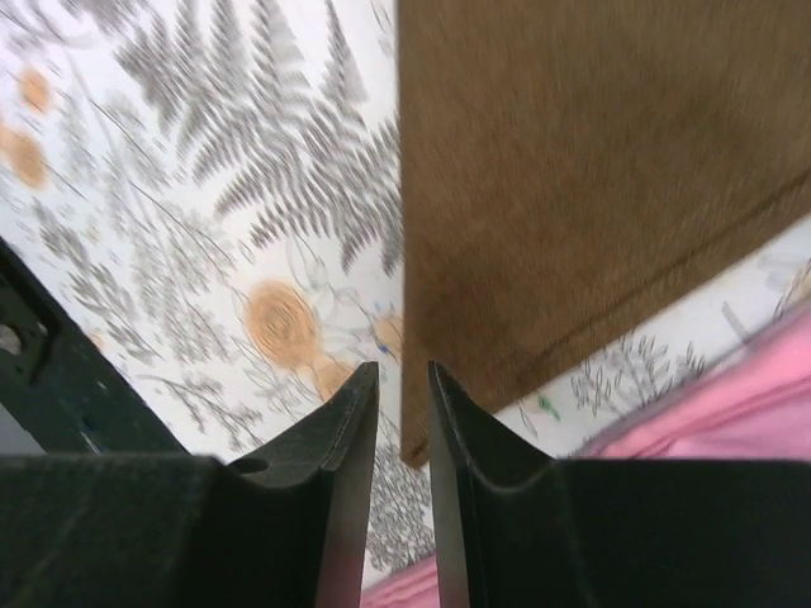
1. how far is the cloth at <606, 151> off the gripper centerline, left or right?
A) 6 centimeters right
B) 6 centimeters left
A
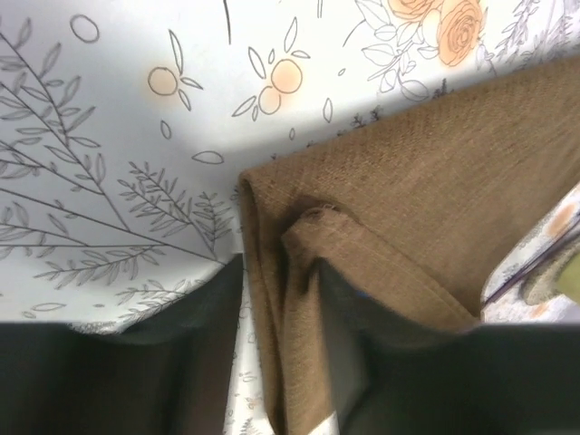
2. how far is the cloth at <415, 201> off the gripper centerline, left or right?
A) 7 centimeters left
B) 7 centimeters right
B
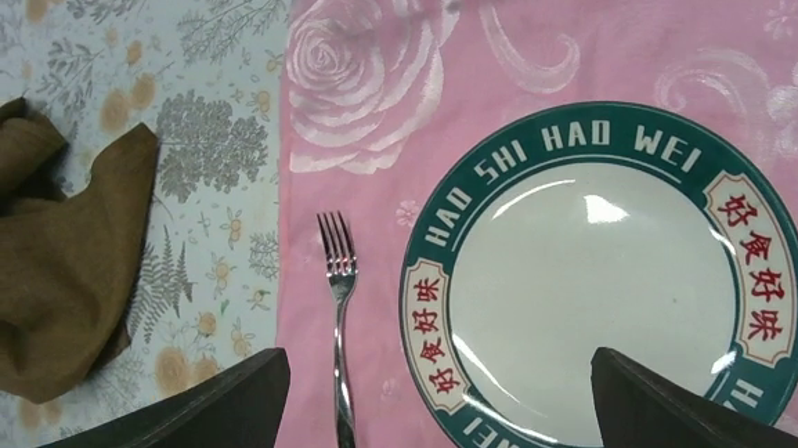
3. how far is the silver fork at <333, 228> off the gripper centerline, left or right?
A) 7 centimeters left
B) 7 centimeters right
A
